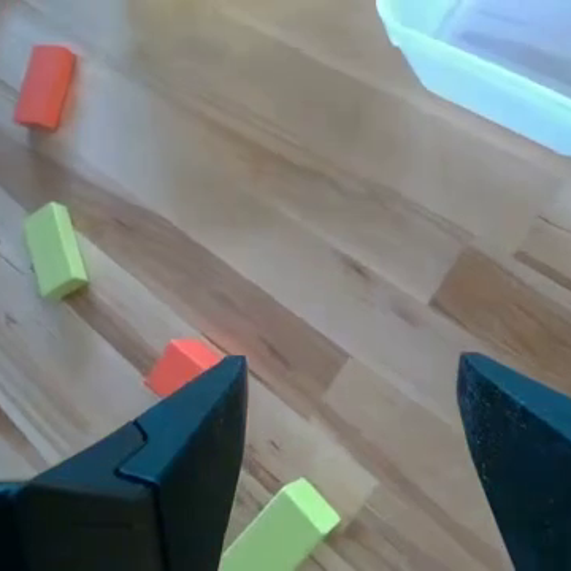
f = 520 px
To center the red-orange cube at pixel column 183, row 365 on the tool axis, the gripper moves 3 in to the left and 3 in down.
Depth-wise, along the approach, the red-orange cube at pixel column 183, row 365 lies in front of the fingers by 6 in.
